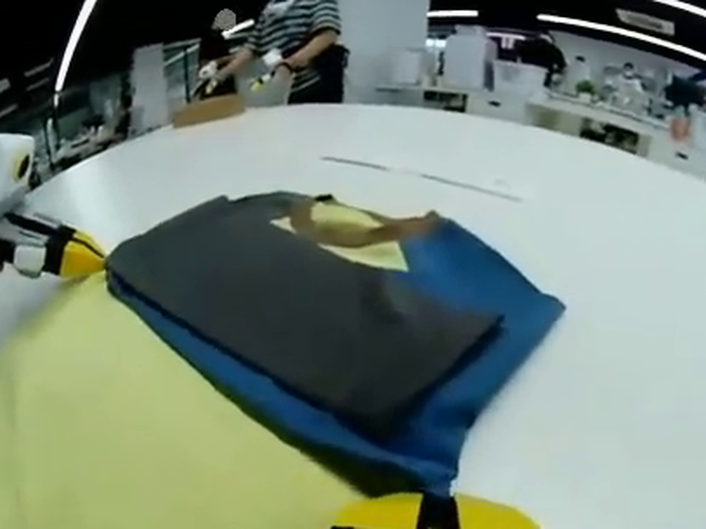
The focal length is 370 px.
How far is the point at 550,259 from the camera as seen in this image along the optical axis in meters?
0.24

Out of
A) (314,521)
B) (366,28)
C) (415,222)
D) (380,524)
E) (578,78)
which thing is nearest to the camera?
(380,524)

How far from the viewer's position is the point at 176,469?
0.400ft

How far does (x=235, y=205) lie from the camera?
36.6 cm

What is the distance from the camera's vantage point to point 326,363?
0.16 meters

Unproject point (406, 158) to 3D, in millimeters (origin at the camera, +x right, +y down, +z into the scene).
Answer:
(69, -148, 494)

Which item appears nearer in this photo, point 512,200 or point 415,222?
point 415,222

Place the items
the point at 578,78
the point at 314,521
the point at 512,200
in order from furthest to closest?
1. the point at 578,78
2. the point at 512,200
3. the point at 314,521

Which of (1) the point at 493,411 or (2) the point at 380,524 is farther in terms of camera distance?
(1) the point at 493,411

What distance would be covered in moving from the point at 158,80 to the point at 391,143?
5.61 metres

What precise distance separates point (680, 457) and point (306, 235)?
0.28m

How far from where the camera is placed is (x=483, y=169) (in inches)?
17.71

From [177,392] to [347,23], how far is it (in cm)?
293.2

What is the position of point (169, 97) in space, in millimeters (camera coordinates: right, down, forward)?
(-2881, -2572, 4684)

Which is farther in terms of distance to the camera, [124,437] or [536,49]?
[536,49]

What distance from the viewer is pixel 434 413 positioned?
0.422 ft

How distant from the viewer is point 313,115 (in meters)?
1.01

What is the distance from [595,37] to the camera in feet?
13.86

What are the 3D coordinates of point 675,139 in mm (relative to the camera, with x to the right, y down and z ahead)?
(1749, -827, 1410)

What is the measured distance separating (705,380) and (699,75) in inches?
264.41

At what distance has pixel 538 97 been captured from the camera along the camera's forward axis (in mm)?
2008

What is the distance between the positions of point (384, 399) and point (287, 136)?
694 millimetres

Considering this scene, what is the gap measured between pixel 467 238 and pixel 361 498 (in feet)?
0.62
